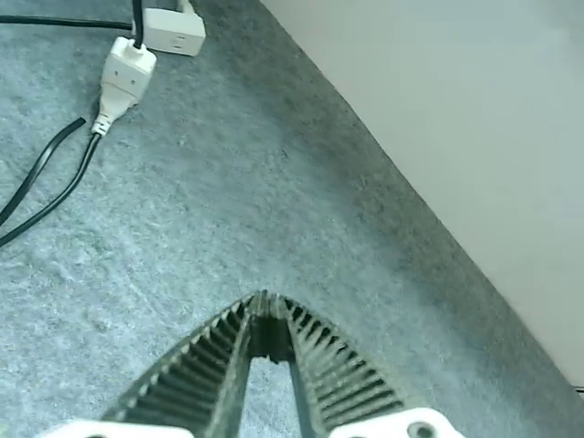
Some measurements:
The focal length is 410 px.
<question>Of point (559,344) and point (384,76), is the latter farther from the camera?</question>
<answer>No</answer>
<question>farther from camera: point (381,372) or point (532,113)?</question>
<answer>Point (532,113)</answer>
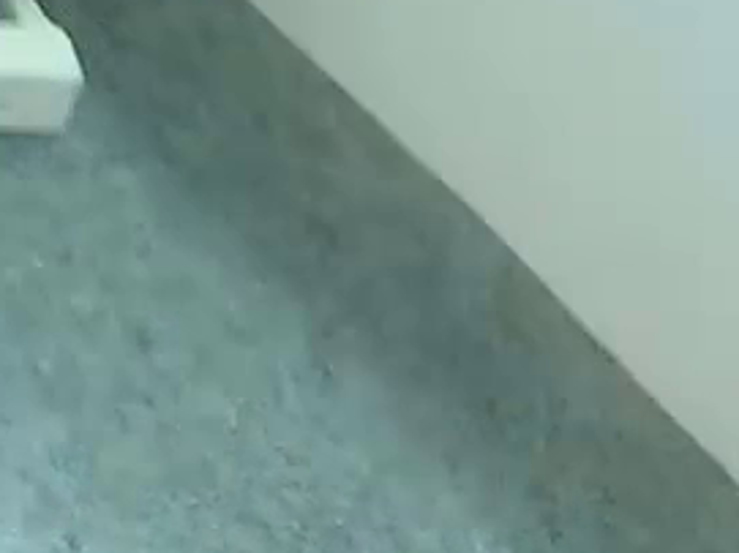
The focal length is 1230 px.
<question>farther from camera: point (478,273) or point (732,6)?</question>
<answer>Point (478,273)</answer>
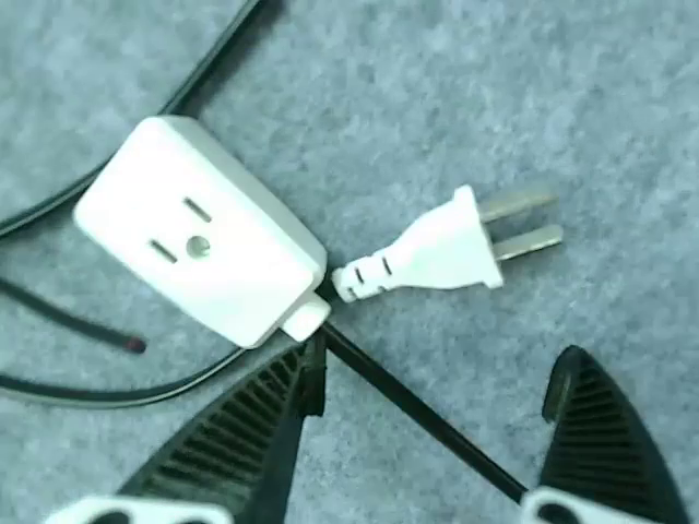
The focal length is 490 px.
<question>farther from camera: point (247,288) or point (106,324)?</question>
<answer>Point (106,324)</answer>
